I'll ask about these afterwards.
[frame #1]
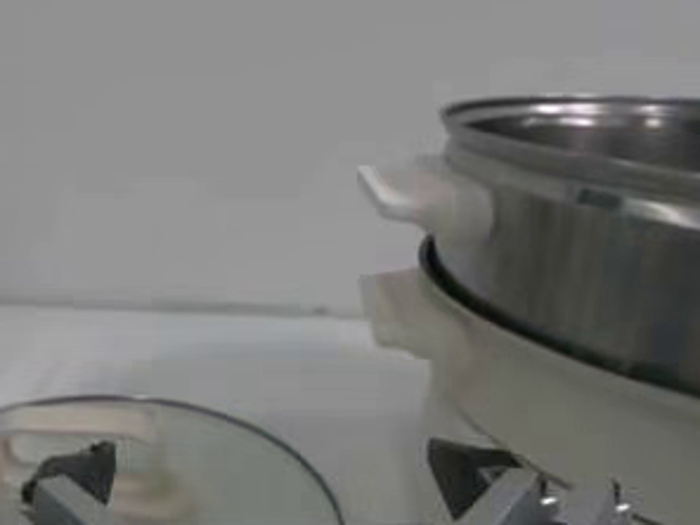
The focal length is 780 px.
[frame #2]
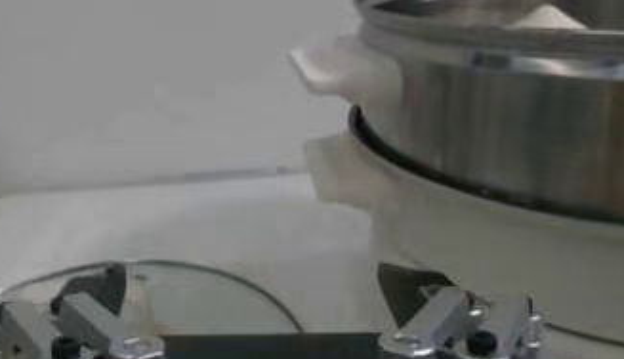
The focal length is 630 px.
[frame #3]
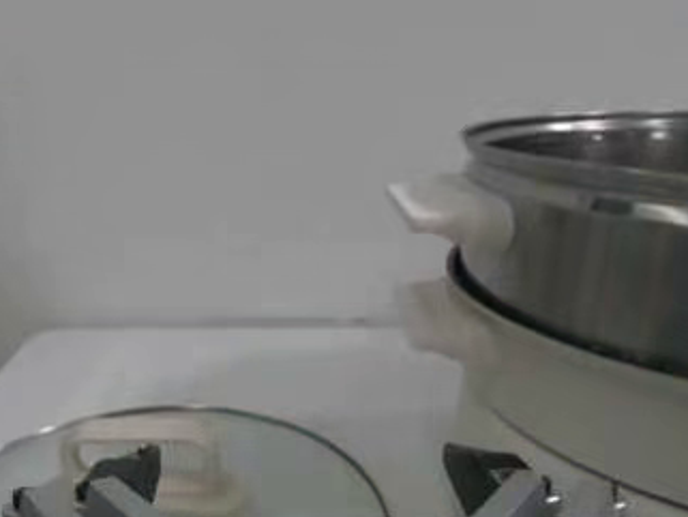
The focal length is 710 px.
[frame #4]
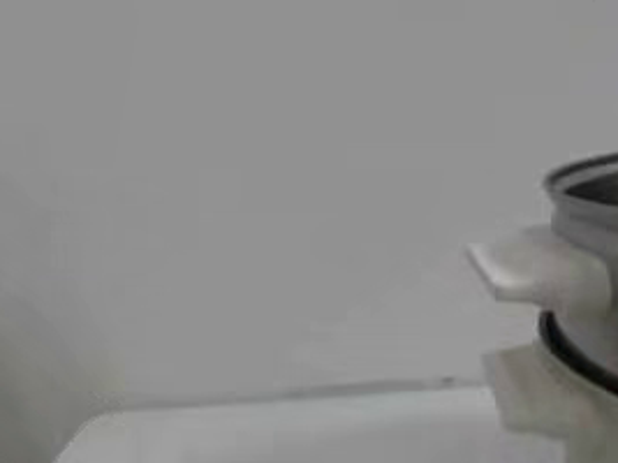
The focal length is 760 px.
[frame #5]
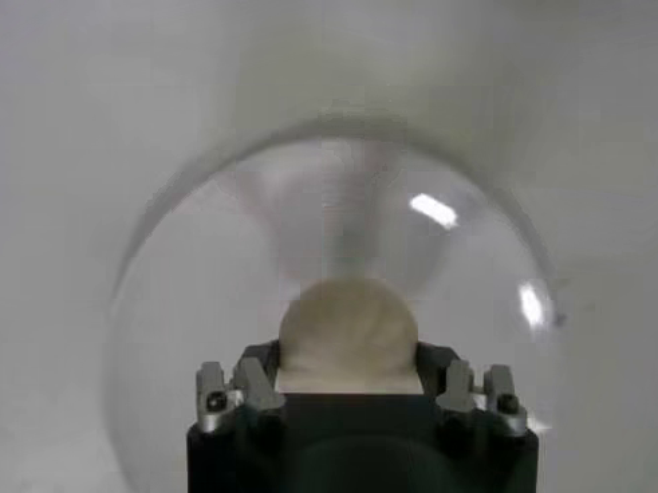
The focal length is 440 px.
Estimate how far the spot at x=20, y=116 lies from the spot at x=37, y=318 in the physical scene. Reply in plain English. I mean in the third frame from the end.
8.0 inches
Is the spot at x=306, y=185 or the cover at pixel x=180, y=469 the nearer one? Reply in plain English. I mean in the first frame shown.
It looks like the cover at pixel x=180, y=469 is nearer.
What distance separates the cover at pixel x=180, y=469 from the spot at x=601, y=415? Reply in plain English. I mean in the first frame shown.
10.1 inches
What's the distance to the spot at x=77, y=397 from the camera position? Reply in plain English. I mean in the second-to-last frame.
Around 28.0 inches.
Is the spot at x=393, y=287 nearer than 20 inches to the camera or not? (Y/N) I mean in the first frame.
Y
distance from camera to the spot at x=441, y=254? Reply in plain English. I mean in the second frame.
About 12.3 inches.
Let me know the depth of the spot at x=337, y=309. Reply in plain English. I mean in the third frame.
28.0 inches from the camera.
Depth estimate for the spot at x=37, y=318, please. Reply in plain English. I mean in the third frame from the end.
Roughly 27.4 inches.
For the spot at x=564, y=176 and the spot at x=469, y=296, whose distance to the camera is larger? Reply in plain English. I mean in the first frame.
I'd go with the spot at x=469, y=296.
